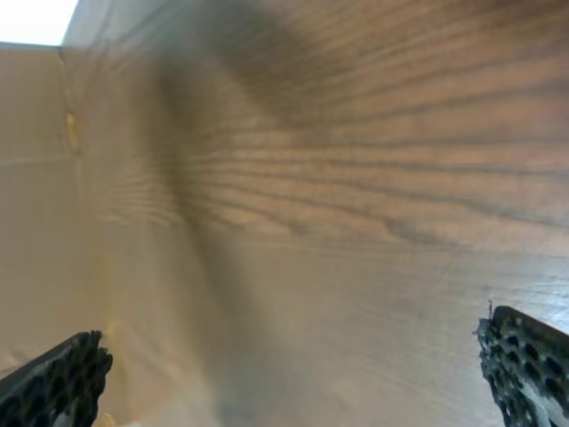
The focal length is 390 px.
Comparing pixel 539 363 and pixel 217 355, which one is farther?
pixel 217 355

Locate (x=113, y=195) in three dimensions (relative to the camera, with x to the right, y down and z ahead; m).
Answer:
(-0.275, -0.030, 0.613)

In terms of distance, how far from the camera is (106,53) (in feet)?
1.68

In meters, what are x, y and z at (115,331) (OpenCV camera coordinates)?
(-0.348, 0.243, 0.785)

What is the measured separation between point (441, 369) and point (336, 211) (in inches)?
3.82

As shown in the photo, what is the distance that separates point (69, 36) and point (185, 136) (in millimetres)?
472

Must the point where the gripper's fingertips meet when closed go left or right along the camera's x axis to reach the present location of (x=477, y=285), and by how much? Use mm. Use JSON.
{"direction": "right", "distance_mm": 84}

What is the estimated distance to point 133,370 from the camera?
0.72 m

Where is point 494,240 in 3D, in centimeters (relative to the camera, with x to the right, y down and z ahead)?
(8.5, 1.1, 15.6)

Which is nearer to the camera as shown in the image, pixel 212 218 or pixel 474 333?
pixel 474 333

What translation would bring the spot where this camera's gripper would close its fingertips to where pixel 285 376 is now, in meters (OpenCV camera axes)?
(0.002, 0.093, 0.206)

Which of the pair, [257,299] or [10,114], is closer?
[257,299]

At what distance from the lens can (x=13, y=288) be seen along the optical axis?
710mm

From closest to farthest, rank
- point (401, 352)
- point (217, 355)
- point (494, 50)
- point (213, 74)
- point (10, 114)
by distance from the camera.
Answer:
point (494, 50) → point (401, 352) → point (213, 74) → point (217, 355) → point (10, 114)

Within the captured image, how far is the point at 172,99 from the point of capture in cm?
37.1

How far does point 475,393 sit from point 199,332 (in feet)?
1.03

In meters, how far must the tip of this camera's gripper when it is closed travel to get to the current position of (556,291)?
0.11

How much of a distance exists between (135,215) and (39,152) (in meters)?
0.35

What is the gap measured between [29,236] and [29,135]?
0.19 m

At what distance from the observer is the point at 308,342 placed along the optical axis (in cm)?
26.8

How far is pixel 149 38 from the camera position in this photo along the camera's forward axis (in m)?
0.39

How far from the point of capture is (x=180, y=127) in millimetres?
368

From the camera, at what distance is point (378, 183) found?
7.71 inches

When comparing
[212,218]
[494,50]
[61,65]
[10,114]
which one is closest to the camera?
[494,50]

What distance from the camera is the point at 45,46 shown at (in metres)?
0.73

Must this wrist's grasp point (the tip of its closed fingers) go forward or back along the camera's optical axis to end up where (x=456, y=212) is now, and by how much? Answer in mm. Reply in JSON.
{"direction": "forward", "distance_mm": 71}
